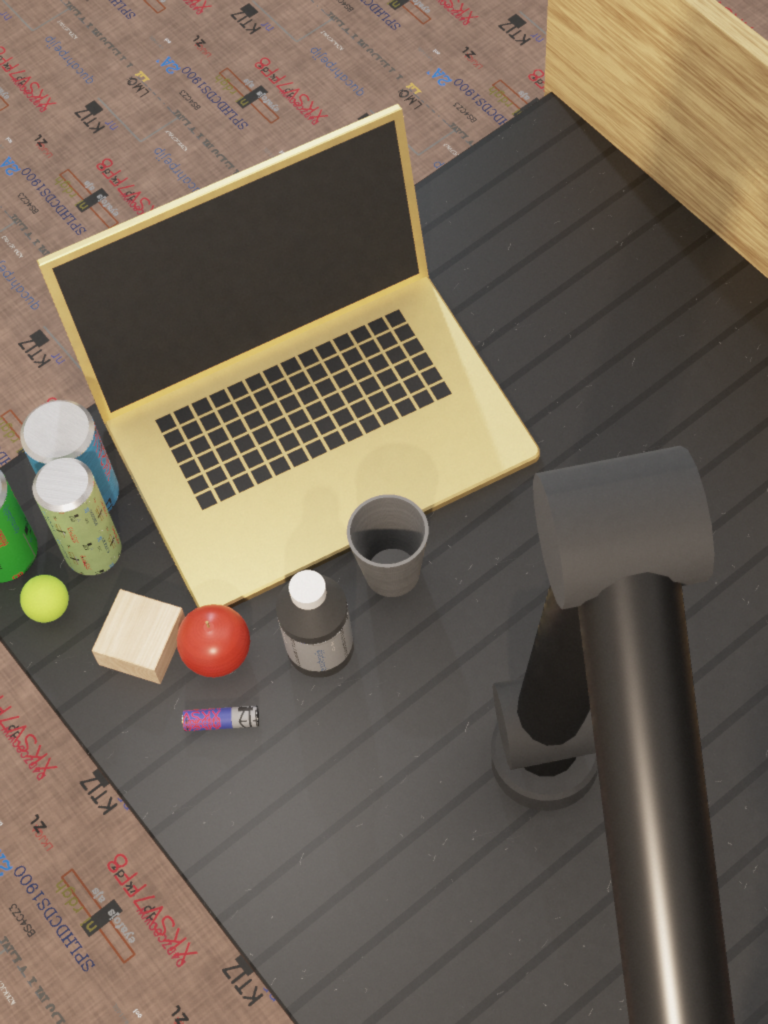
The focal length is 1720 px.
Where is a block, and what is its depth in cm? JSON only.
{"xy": [139, 636], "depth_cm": 151.4}
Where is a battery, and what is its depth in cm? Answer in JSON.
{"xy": [220, 718], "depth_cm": 149.1}
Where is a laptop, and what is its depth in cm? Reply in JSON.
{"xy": [282, 361], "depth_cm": 166.6}
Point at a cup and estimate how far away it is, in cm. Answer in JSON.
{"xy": [388, 542], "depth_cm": 156.5}
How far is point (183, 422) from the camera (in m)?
1.639
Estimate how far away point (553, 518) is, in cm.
84.5
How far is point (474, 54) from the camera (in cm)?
299.3
